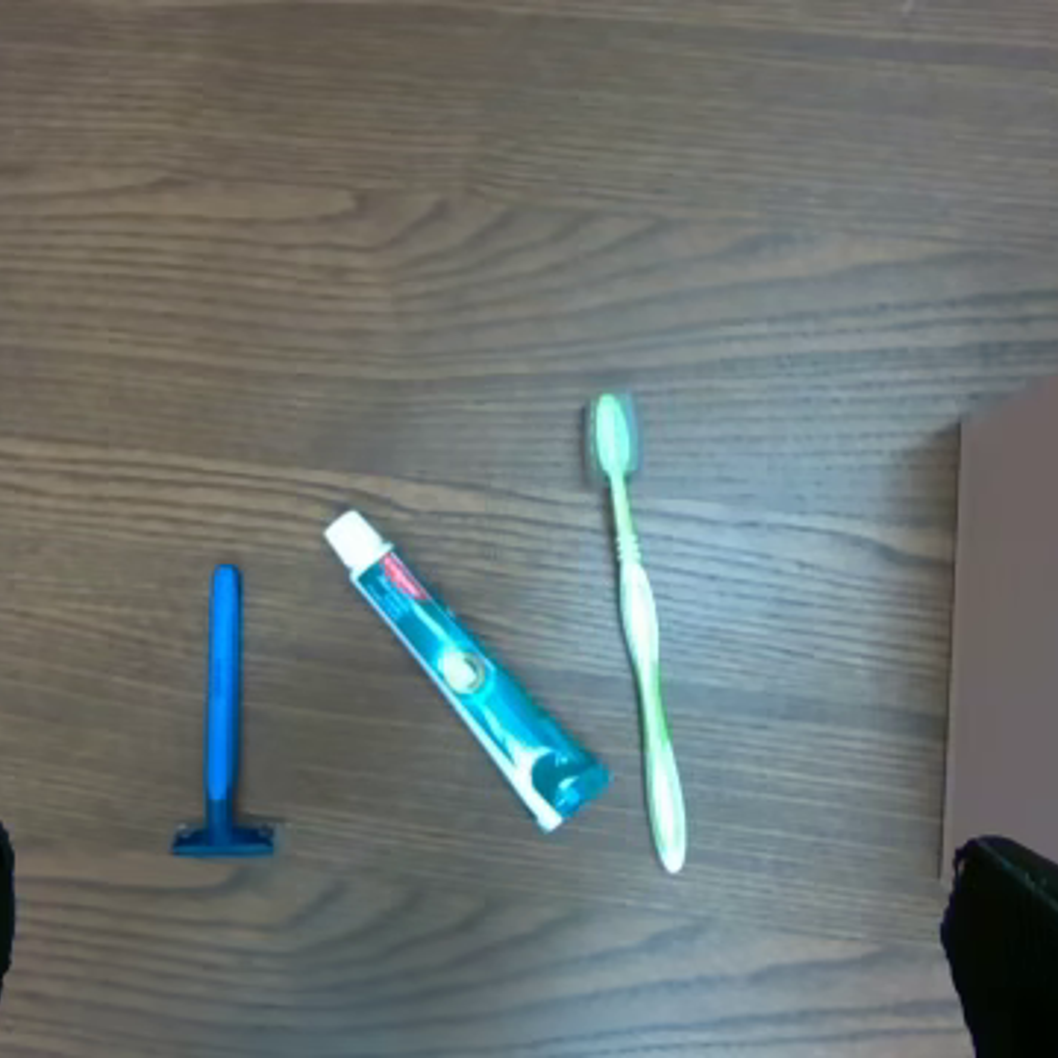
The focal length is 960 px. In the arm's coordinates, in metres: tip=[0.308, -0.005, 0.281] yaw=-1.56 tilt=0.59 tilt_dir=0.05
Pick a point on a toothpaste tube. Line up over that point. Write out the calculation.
Toothpaste tube: pixel (553, 774)
Going straight down, the gripper lands at: (504, 715)
Error right in the picture ≈ 0.020 m
Error up in the picture ≈ -0.022 m
Picture right, in the arm's axes = (cos(yaw), sin(yaw)) = (cos(-1.56), sin(-1.56)) = (0.011, -1.000)
Picture up, in the arm's axes = (-sin(yaw), cos(yaw)) = (1.000, 0.011)
Move = error right · picture right + error up · picture up = 0.020 · (0.011, -1.000) + (-0.022) · (1.000, 0.011) = (-0.022, -0.020) m
Goal = tip + move = (0.308, -0.005) + (-0.022, -0.020) = (0.286, -0.025) m
Length of the move = √((-0.022)² + (-0.020)²) = 0.030 m
Already lined up (within 0.02 m)? 0.030 ≥ 0.02, so no
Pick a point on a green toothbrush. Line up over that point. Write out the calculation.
Green toothbrush: pixel (612, 445)
Going straight down, the gripper lands at: (504, 715)
Error right in the picture ≈ 0.042 m
Error up in the picture ≈ 0.105 m
Picture right, in the arm's axes = (cos(yaw), sin(yaw)) = (cos(-1.56), sin(-1.56)) = (0.011, -1.000)
Picture up, in the arm's axes = (-sin(yaw), cos(yaw)) = (1.000, 0.011)
Move = error right · picture right + error up · picture up = 0.042 · (0.011, -1.000) + 0.105 · (1.000, 0.011) = (0.105, -0.041) m
Goal = tip + move = (0.308, -0.005) + (0.105, -0.041) = (0.413, -0.046) m
Length of the move = √(0.105² + (-0.041)²) = 0.113 m
Already lined up (within 0.02 m)? 0.113 ≥ 0.02, so no
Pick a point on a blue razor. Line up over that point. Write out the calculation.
Blue razor: pixel (213, 839)
Going straight down, the gripper lands at: (504, 715)
Error right in the picture ≈ -0.113 m
Error up in the picture ≈ -0.048 m
Picture right, in the arm's axes = (cos(yaw), sin(yaw)) = (cos(-1.56), sin(-1.56)) = (0.011, -1.000)
Picture up, in the arm's axes = (-sin(yaw), cos(yaw)) = (1.000, 0.011)
Move = error right · picture right + error up · picture up = -0.113 · (0.011, -1.000) + (-0.048) · (1.000, 0.011) = (-0.049, 0.112) m
Goal = tip + move = (0.308, -0.005) + (-0.049, 0.112) = (0.259, 0.107) m
Length of the move = √((-0.049)² + 0.112²) = 0.122 m
Already lined up (within 0.02 m)? 0.122 ≥ 0.02, so no
